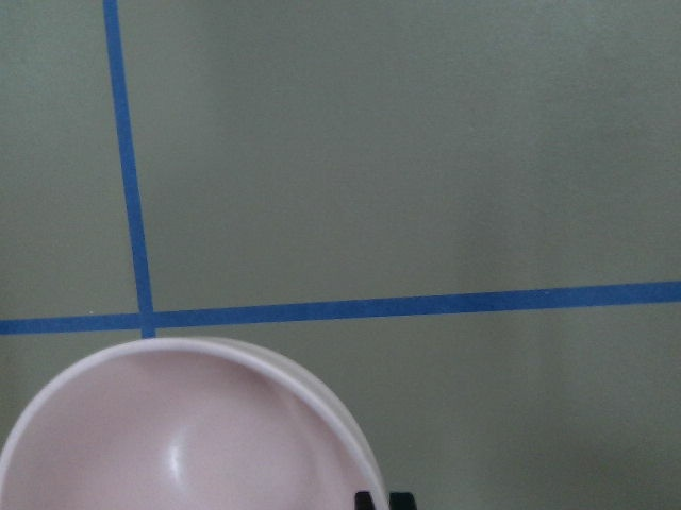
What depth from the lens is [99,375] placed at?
179 millimetres

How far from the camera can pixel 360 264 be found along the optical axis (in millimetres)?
269

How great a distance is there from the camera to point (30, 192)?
1.041 feet

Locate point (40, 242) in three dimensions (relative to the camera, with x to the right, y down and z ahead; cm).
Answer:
(-19.4, -0.7, 31.7)

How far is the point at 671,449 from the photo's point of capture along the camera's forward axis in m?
0.237

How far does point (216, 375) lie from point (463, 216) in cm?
14.5

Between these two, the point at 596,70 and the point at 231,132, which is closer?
the point at 596,70

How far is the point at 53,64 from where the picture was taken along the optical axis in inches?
12.18

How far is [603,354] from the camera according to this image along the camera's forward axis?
24.2cm

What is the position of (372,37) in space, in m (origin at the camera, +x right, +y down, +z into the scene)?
(0.017, -0.115, 0.262)

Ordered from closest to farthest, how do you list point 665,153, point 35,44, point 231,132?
point 665,153 < point 231,132 < point 35,44

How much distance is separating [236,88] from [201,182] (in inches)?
2.27

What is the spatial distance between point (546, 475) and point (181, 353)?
193 mm

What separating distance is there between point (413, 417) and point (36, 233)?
10.32 inches

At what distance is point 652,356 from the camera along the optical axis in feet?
0.778

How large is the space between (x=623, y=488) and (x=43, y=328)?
0.349 meters

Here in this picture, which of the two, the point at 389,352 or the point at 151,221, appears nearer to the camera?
the point at 389,352

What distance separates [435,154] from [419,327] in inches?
3.63

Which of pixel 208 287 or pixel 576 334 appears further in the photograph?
pixel 208 287

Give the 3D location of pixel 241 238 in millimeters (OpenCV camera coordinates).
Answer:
(-58, -9, 284)

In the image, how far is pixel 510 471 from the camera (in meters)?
0.255

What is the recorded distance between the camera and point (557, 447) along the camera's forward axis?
249mm

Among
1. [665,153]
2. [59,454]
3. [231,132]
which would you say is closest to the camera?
[59,454]
